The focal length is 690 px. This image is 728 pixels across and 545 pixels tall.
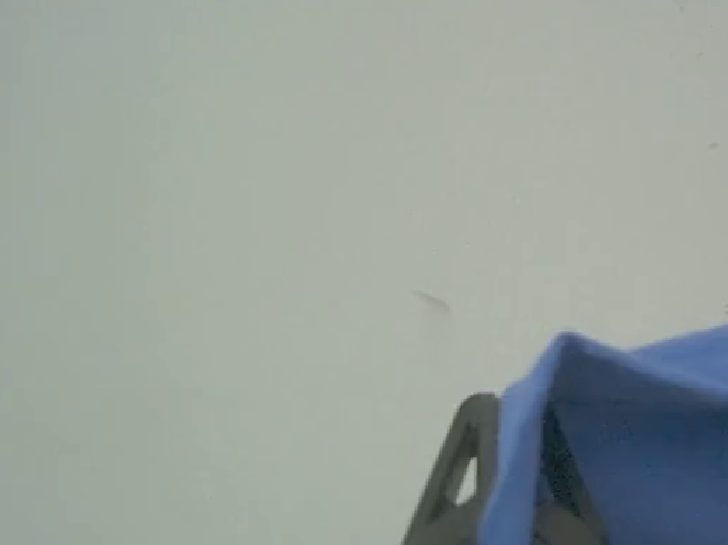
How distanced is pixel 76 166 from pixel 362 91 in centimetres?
8.8

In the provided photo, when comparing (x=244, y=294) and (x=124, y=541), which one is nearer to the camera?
(x=244, y=294)

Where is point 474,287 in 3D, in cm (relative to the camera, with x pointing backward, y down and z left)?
(-19.7, 0.4, -3.1)

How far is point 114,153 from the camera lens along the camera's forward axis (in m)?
0.229

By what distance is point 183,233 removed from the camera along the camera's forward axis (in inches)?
8.74

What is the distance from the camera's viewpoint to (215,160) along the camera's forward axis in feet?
0.726

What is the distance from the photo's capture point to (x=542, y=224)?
199mm

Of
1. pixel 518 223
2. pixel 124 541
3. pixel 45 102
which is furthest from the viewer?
pixel 124 541

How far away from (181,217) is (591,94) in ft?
0.412

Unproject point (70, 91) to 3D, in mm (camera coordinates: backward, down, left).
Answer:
(-235, -52, 84)

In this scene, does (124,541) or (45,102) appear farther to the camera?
(124,541)

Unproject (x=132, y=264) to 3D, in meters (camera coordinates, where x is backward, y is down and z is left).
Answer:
(-0.225, -0.001, 0.067)

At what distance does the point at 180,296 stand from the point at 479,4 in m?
0.122

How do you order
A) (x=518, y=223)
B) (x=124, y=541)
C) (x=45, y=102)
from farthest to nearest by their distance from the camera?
(x=124, y=541), (x=45, y=102), (x=518, y=223)

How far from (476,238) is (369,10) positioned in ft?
0.240

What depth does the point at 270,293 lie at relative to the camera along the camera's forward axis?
0.724 ft

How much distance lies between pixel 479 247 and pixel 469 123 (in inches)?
1.65

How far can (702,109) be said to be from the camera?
0.187 m

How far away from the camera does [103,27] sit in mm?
235

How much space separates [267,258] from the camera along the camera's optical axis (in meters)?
0.222

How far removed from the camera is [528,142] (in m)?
0.205

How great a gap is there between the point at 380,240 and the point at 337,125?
0.118 feet

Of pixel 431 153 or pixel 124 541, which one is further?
pixel 124 541
